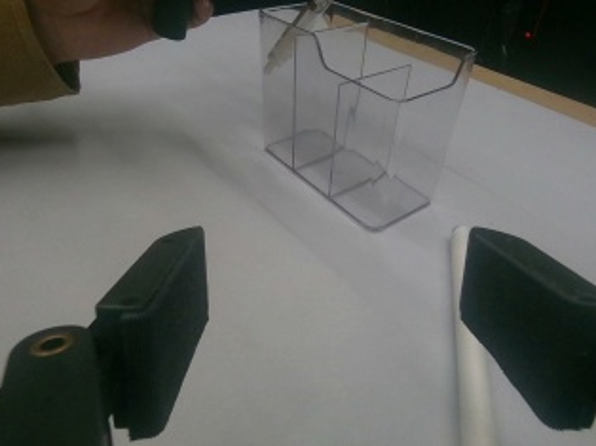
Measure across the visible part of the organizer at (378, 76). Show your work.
True span ≈ 12.8 cm
Opposite edges: (264, 87), (446, 147)
Span in pixels = √((446 - 264)² + (147 - 87)²) = 192 px
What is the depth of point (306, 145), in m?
0.275
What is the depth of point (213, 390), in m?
0.177
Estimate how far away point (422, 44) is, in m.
0.244
